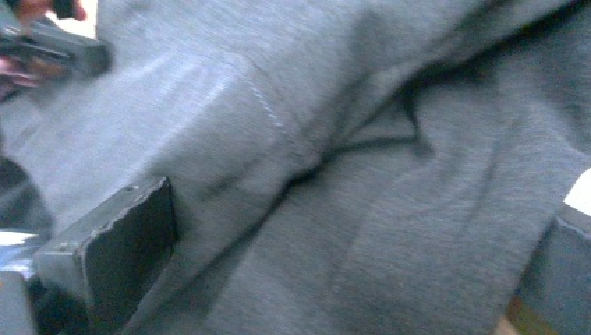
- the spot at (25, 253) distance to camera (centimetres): 18.6
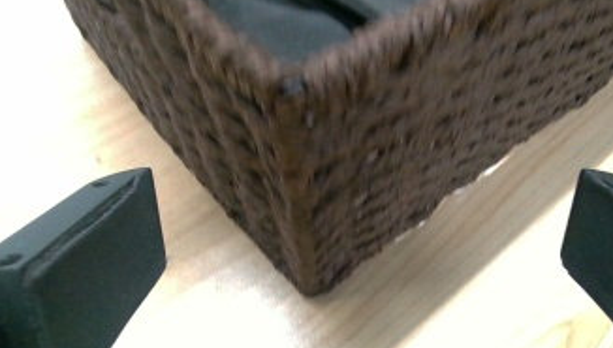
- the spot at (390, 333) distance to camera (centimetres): 16.5
